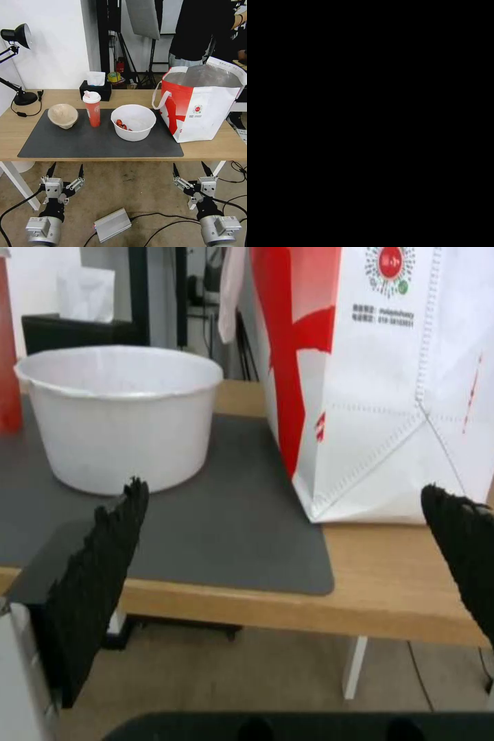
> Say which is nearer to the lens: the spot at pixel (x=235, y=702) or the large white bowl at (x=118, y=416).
large white bowl at (x=118, y=416)
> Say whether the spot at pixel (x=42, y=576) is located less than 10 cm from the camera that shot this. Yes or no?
yes
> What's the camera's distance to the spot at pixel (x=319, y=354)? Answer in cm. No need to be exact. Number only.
30
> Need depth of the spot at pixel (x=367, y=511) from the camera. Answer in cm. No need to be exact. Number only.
34
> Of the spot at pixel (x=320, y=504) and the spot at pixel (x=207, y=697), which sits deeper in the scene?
spot at pixel (x=207, y=697)
